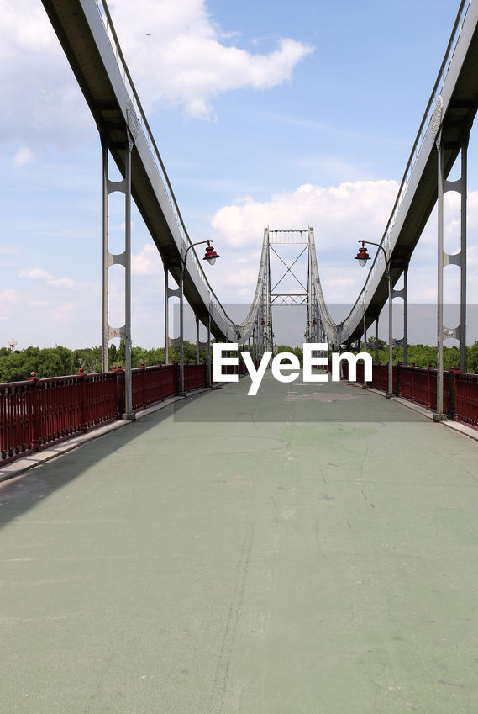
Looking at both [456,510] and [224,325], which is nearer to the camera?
[456,510]

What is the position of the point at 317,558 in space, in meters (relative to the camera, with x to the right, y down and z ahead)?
(0.55, 1.41, 4.66)

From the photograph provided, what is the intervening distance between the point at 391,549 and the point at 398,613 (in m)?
1.23

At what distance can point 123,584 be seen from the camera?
425 centimetres

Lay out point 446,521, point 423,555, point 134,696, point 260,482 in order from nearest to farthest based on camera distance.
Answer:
point 134,696 < point 423,555 < point 446,521 < point 260,482

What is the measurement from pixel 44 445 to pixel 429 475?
223 inches

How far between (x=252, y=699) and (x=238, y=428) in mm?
10151

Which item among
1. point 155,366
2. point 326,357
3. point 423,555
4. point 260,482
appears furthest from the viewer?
point 326,357

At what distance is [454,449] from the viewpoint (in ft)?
33.3

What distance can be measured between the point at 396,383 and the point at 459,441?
11637 mm

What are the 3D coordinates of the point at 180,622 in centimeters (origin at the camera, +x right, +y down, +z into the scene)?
(-31, 141, 359)

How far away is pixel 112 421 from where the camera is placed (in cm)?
1441

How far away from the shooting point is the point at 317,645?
326 centimetres

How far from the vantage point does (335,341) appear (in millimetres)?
51918

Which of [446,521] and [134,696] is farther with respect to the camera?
[446,521]

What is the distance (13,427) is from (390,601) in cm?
658

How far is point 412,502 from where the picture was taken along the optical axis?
253 inches

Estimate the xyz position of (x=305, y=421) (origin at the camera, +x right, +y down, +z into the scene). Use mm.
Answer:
(1396, 1360, 13967)

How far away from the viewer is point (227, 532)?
17.7 feet

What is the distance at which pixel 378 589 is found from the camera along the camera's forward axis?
4036 millimetres

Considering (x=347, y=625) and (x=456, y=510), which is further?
(x=456, y=510)

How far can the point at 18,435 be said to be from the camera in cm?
929

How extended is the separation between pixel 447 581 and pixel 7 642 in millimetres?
2588
